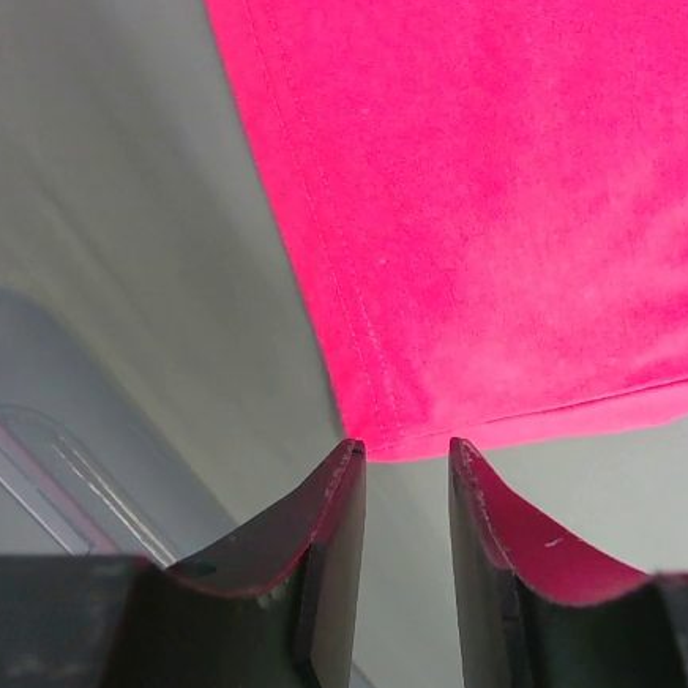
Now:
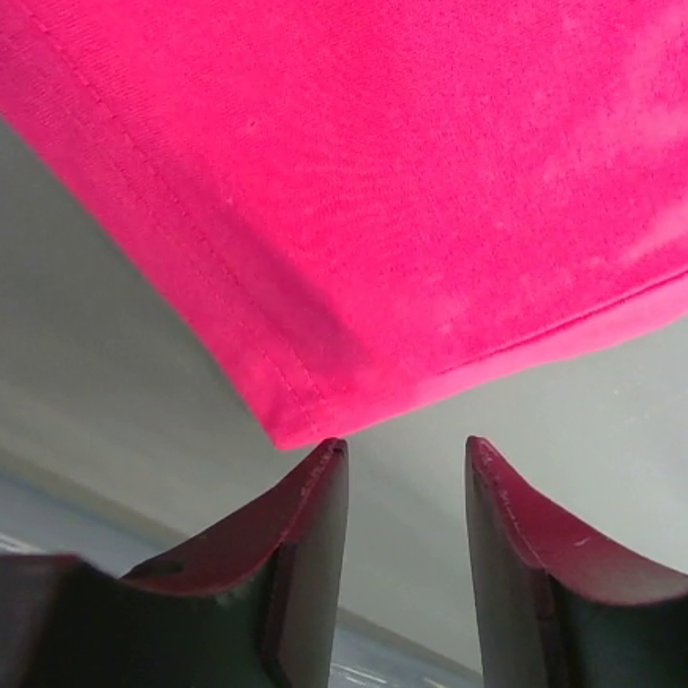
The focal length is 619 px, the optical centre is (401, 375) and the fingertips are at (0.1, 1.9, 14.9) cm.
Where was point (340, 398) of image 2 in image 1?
[412, 425]
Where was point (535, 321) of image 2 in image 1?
[564, 395]
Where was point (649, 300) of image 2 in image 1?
[647, 398]
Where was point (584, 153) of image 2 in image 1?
[614, 286]
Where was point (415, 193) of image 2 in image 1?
[498, 287]
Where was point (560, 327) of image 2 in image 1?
[582, 404]
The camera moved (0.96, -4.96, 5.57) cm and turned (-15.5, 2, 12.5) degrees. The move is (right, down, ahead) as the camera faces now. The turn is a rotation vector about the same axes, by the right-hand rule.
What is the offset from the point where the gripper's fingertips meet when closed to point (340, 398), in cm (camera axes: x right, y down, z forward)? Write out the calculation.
Same point in image 1: (412, 425)
Lens distortion: small
With the camera's turn undone = (412, 425) rotated by (15.5, -2, -12.5) degrees = (383, 256)
Disparity in y = 256 - 398 = -142 px
Pixels from centre = 256 - 375 = -119 px
Depth = (focal length * move down - pixels from centre * move ahead) / disparity = (619 * (-4.96) - (-119) * 5.57) / (-142) = (-3070.24 - (-662.83)) / (-142) = -2407.41 / (-142) = 17.0 cm
Right of the camera = (x - centre x) * depth / focal length = (340 - 401) * 17.0 / 619 = -1.7 cm
Down from the camera = (y - centre y) * depth / focal length = (398 - 375) * 17.0 / 619 = 0.6 cm
Offset = (right, down, depth) - fingertips = (-1.7, 0.6, 17.0) - (0.1, 1.9, 14.9) = (-1.8, -1.3, 2.1) cm
If I closed now, would that point be between the fingertips? no
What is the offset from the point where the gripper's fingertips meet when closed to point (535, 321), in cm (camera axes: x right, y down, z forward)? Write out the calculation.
Same point in image 1: (564, 395)
Lens distortion: small
With the camera's turn undone = (564, 395) rotated by (15.5, -2, -12.5) degrees = (528, 192)
Disparity in y = 192 - 321 = -129 px
Pixels from centre = 192 - 375 = -183 px
Depth = (focal length * move down - pixels from centre * move ahead) / disparity = (619 * (-4.96) - (-183) * 5.57) / (-129) = (-3070.24 - (-1019.31)) / (-129) = -2050.93 / (-129) = 15.9 cm
Right of the camera = (x - centre x) * depth / focal length = (535 - 401) * 15.9 / 619 = 3.4 cm
Down from the camera = (y - centre y) * depth / focal length = (321 - 375) * 15.9 / 619 = -1.4 cm
Offset = (right, down, depth) - fingertips = (3.4, -1.4, 15.9) - (0.1, 1.9, 14.9) = (3.3, -3.3, 1.0) cm
If I closed now, would that point be between the fingertips? no
